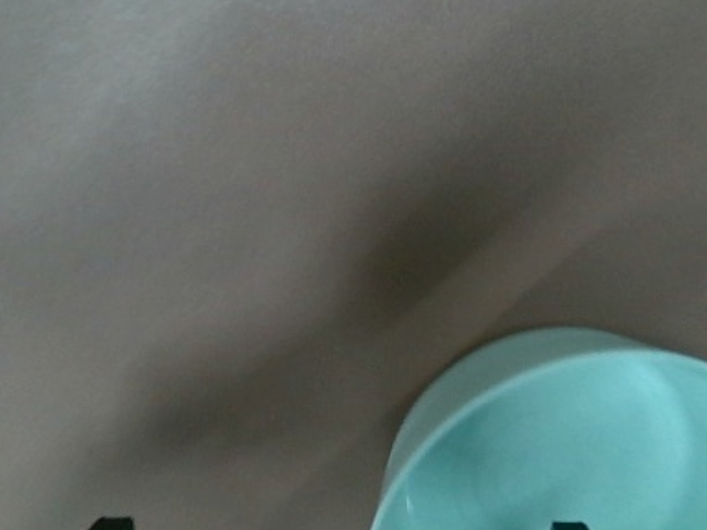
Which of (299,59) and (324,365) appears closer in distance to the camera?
(299,59)

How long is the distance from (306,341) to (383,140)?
0.196ft

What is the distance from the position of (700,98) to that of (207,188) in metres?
0.133

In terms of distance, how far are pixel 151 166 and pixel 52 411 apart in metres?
0.076

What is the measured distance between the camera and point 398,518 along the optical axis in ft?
0.704

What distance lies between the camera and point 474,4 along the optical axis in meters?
0.175

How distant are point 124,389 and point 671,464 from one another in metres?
0.165

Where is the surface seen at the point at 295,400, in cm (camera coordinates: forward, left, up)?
(20.6, 1.6, -3.9)

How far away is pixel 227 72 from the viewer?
0.178 m

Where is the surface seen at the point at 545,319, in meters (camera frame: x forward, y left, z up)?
(0.203, -0.055, -0.016)

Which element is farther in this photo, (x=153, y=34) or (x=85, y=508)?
(x=85, y=508)

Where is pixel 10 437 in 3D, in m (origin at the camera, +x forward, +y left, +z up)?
(0.204, 0.096, -0.048)

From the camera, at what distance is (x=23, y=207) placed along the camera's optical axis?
18.5cm

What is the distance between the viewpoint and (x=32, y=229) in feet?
0.612

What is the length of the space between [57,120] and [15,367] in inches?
2.72

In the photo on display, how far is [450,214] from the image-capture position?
19.2 centimetres

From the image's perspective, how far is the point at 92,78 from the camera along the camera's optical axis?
0.578ft

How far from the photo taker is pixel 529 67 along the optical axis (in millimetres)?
181

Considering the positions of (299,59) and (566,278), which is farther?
(566,278)

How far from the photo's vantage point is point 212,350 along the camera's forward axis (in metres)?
0.200
